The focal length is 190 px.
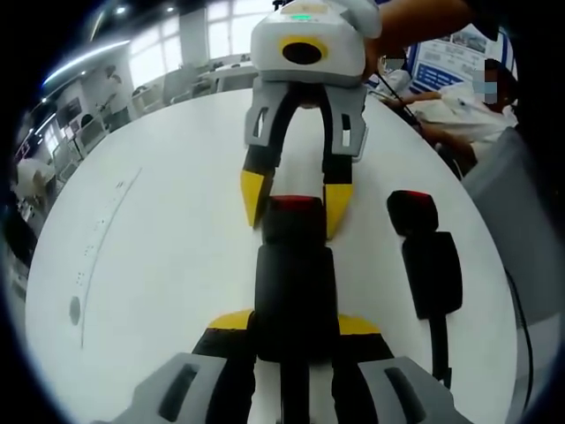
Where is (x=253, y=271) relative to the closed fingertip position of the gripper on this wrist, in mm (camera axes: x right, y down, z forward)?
(-33, -24, 29)

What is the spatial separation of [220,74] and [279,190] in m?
1.870

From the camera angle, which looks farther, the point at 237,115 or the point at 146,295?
the point at 237,115

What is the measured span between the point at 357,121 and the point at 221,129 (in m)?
0.266

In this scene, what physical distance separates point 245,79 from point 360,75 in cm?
240.0

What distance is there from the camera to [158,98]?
159.0 cm

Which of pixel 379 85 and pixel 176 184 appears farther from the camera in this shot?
pixel 379 85

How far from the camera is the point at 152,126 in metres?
0.366

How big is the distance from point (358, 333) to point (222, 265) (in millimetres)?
115

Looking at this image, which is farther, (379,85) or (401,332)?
(379,85)

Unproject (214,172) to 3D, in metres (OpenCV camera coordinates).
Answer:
(-0.096, -0.070, 0.217)

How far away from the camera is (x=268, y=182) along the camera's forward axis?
0.158 metres

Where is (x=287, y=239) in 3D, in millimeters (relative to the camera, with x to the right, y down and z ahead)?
(-3, 9, 136)

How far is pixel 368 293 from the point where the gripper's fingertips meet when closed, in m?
0.061

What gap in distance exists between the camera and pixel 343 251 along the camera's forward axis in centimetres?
15.6

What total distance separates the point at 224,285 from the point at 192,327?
0.144 feet

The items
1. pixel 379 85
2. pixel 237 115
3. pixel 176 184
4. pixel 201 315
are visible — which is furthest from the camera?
pixel 379 85

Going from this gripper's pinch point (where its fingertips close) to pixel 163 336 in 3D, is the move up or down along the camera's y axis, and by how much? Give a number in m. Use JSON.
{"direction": "down", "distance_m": 0.029}

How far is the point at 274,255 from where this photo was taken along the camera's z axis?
0.119m

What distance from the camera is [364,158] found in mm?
241

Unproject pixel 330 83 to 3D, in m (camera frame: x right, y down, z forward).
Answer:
(0.032, -0.118, 0.116)

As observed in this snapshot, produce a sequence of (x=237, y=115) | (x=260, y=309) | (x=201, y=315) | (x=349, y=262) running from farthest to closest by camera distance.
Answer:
(x=237, y=115), (x=349, y=262), (x=201, y=315), (x=260, y=309)

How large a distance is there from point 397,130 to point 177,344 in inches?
19.68

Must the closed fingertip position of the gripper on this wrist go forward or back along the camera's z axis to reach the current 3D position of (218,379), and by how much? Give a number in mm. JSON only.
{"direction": "back", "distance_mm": 70}

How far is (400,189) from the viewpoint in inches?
8.11

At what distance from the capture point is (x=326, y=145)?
0.138m

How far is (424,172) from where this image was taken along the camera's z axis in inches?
9.23
